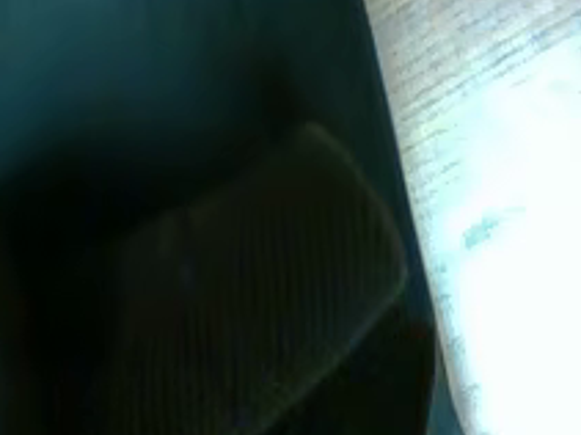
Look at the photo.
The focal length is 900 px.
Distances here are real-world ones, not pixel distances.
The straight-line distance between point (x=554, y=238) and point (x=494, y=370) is 3.2 cm.
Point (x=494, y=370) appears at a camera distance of 19.7 cm.
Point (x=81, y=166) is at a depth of 16.0 cm.
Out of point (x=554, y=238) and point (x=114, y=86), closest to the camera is point (x=114, y=86).
